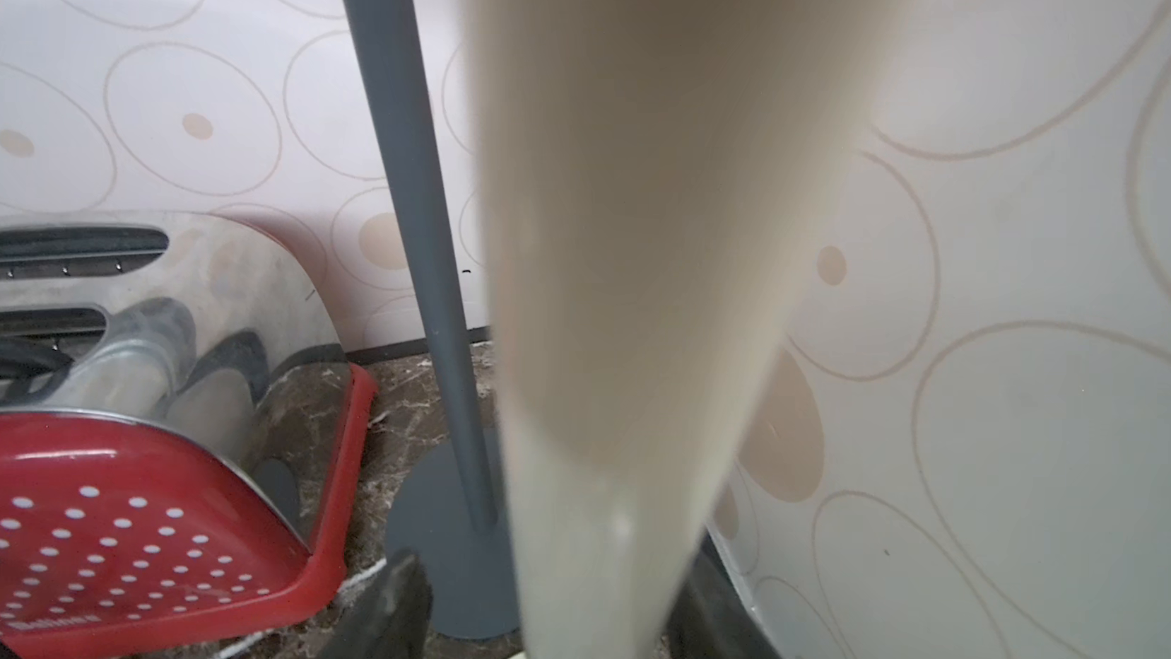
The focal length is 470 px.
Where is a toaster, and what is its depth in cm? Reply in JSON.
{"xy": [96, 357], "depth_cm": 20.4}
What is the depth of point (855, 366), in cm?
23.1
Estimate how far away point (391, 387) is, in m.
0.43
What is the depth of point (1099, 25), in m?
0.13
